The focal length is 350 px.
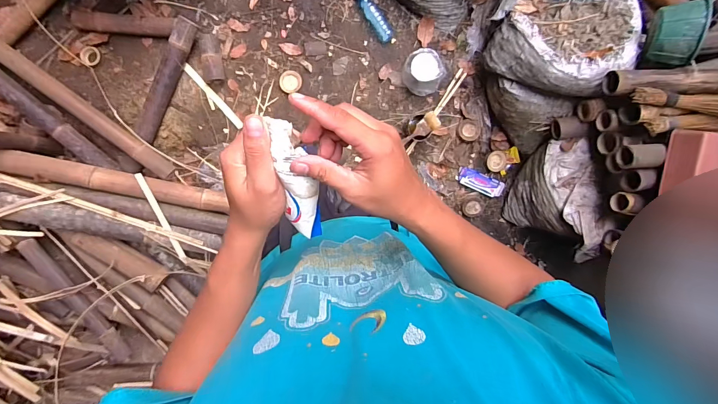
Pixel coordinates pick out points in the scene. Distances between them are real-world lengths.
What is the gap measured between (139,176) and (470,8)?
138.4 centimetres

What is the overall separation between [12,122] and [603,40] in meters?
2.09

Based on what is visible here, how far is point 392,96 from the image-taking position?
1.46m

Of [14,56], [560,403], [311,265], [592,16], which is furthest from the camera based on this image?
[14,56]

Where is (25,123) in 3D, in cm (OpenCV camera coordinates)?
(-124.1, -29.3, 131.8)

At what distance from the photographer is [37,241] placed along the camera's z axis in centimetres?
127.0

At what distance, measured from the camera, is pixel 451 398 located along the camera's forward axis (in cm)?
22.8

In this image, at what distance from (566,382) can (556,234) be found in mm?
1252

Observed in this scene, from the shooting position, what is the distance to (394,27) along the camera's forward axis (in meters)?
1.42

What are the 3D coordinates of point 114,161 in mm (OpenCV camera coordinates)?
(-941, -156, 1360)

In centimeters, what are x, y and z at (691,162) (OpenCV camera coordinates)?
(87.8, -10.4, 91.6)

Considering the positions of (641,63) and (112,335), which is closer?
(641,63)

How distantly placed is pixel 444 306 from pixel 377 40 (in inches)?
53.13

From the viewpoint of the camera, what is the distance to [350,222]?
64.0 cm

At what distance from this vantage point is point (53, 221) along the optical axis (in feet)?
3.94

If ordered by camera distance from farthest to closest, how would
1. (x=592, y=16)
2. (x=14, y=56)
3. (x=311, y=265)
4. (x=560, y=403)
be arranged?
(x=14, y=56)
(x=592, y=16)
(x=311, y=265)
(x=560, y=403)

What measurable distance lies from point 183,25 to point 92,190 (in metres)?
0.67

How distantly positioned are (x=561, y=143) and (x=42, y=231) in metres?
1.87

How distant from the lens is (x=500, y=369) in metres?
0.24

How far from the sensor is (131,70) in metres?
1.37

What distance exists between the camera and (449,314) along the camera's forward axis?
11.51 inches

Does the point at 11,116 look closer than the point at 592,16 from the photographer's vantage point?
No

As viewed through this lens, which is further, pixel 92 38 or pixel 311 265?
pixel 92 38
